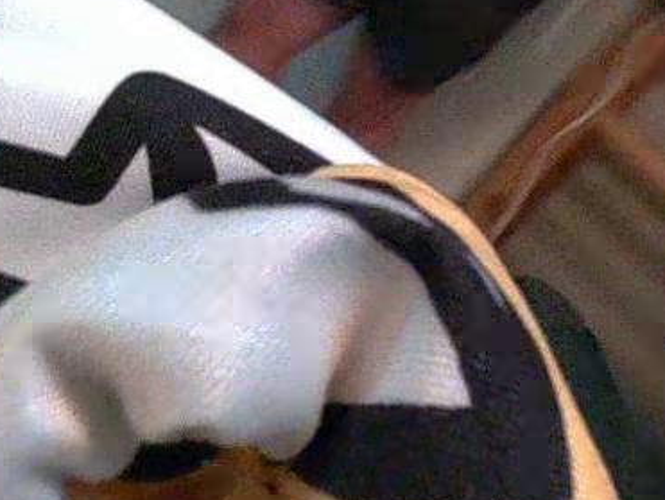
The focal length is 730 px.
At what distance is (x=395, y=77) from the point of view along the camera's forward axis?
0.930 metres

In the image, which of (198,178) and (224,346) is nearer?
(224,346)

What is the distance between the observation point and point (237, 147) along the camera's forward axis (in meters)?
0.091

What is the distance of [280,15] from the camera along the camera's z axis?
91.9 centimetres

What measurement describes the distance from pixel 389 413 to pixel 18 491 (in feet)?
0.103

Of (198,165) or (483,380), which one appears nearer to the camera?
(483,380)

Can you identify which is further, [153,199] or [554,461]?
[153,199]

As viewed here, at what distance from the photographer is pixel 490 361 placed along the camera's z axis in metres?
0.056

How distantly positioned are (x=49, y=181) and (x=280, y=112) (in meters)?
0.029

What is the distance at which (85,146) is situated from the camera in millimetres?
89

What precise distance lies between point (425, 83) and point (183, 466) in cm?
91.1

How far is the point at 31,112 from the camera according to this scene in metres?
0.088

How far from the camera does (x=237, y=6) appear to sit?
3.065 ft

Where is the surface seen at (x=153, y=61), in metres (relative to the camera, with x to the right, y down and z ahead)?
(-0.022, -0.023, 0.091)

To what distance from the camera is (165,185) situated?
90mm

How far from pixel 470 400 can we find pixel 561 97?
1.044m

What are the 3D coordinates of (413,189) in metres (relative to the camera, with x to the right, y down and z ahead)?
(0.007, -0.005, 0.065)

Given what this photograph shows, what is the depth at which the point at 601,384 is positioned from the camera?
0.218ft

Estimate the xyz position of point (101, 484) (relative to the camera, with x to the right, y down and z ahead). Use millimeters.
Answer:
(-21, 21, 68)

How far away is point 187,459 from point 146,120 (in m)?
0.043

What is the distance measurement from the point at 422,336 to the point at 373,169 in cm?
2.1
